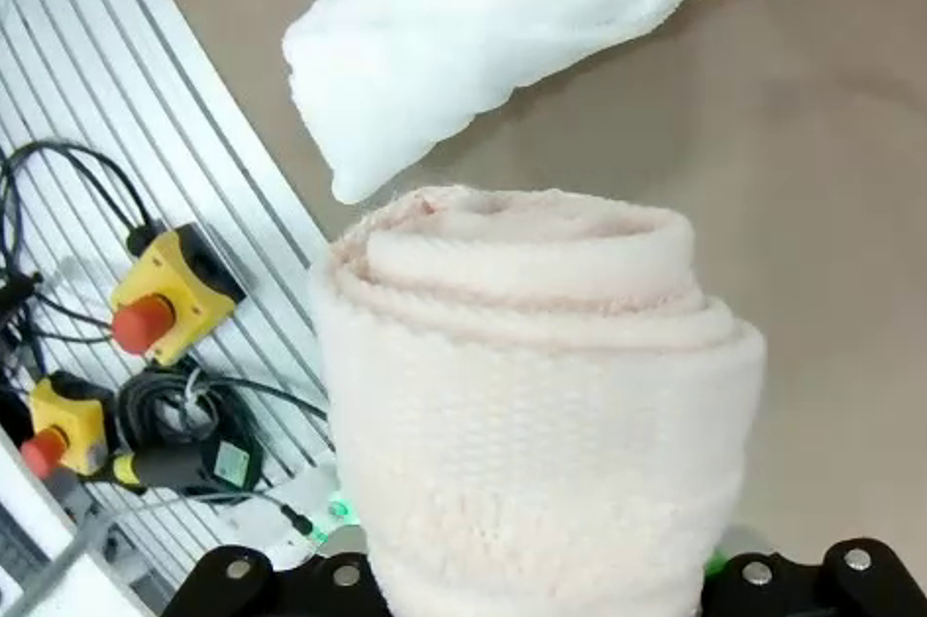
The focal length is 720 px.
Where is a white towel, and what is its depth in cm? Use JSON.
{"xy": [541, 384], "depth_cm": 8.1}
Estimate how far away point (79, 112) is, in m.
0.494
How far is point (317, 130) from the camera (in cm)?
25.6
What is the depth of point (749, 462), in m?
0.359
